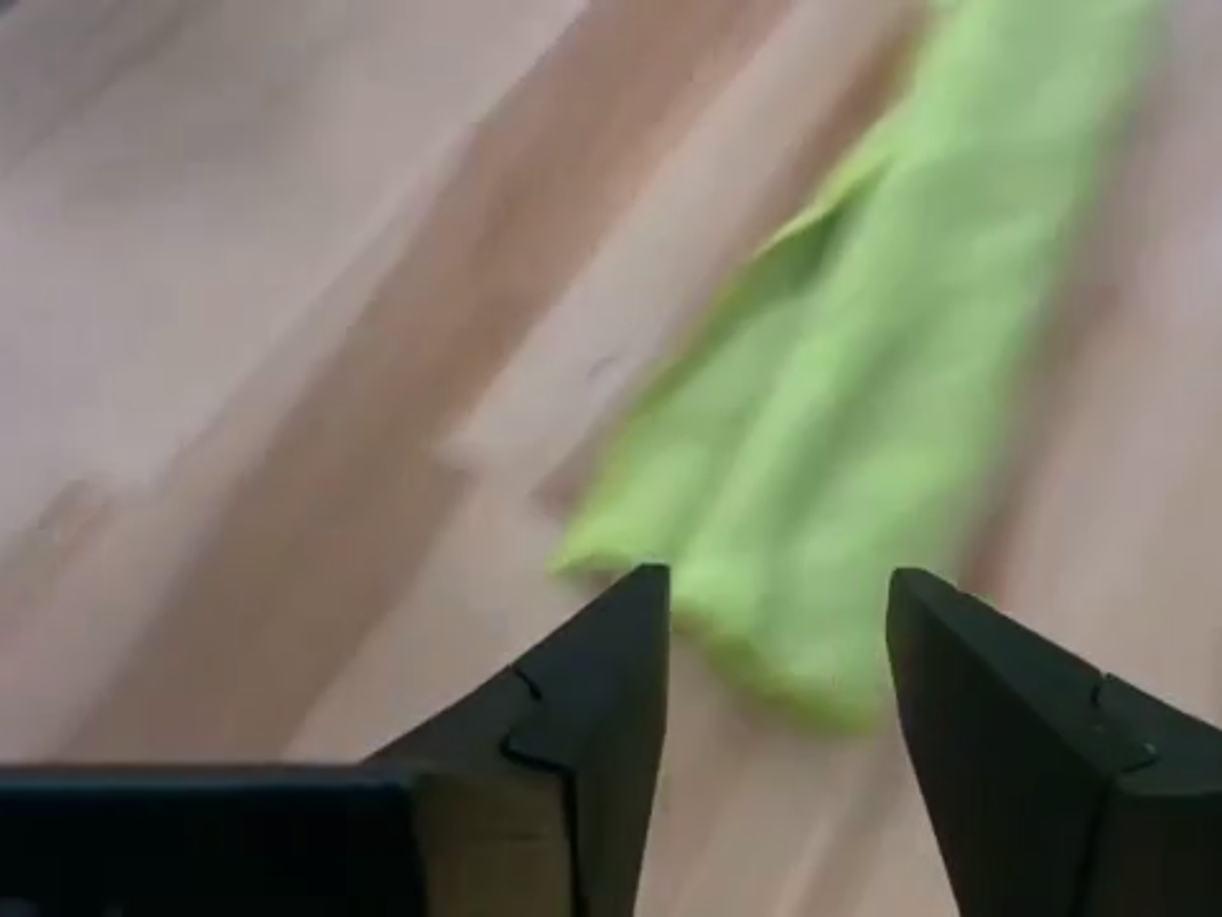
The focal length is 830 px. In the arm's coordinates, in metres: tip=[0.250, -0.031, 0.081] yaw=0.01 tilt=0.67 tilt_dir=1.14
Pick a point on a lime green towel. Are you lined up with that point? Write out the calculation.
Lime green towel: at (800, 454)
Spot straight below the gripper: (615, 643)
Offset right in the picture ≈ 0.047 m
Offset up in the picture ≈ 0.051 m
Picture right, in the arm's axes = (cos(yaw), sin(yaw)) = (cos(0.01), sin(0.01)) = (1.000, 0.010)
Picture up, in the arm's axes = (-sin(yaw), cos(yaw)) = (-0.010, 1.000)
Move = offset right × picture right + offset up × picture up = 0.047 × (1.000, 0.010) + 0.051 × (-0.010, 1.000) = (0.046, 0.051) m
Target = tip + move = (0.250, -0.031) + (0.046, 0.051) = (0.296, 0.020) m
Length of the move = √(0.046² + 0.051²) = 0.069 m
Lined up (within 0.02 m)? 0.069 ≥ 0.02, so no
